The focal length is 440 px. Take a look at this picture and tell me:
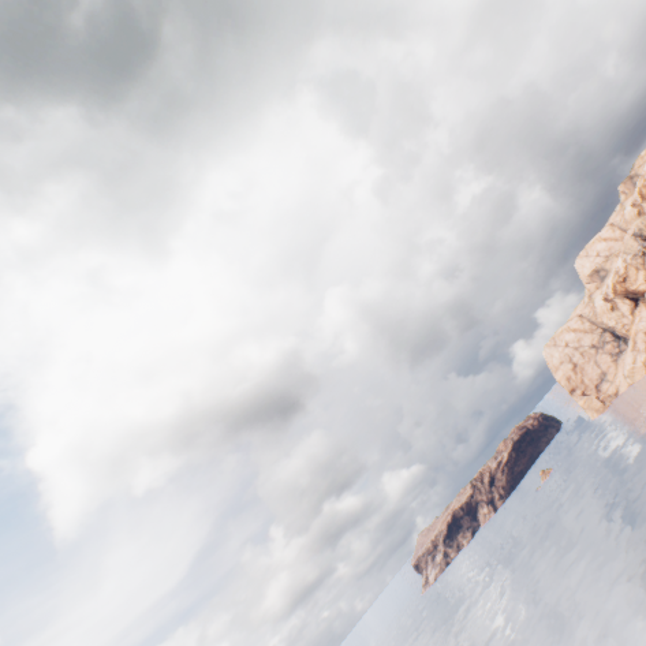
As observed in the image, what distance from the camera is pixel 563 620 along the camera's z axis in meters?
68.9

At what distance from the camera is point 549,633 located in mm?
70287

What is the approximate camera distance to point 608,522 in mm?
79144

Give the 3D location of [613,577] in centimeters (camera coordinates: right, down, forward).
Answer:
(4262, 3600, 6413)

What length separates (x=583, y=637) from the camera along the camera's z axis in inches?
2382

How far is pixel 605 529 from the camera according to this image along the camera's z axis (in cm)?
7817

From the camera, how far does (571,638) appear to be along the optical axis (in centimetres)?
6307

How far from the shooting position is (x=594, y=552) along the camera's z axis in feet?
248

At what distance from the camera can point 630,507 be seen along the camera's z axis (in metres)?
75.1

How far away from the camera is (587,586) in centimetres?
6929

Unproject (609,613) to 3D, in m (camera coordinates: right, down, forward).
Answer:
(38.09, 37.41, 58.61)
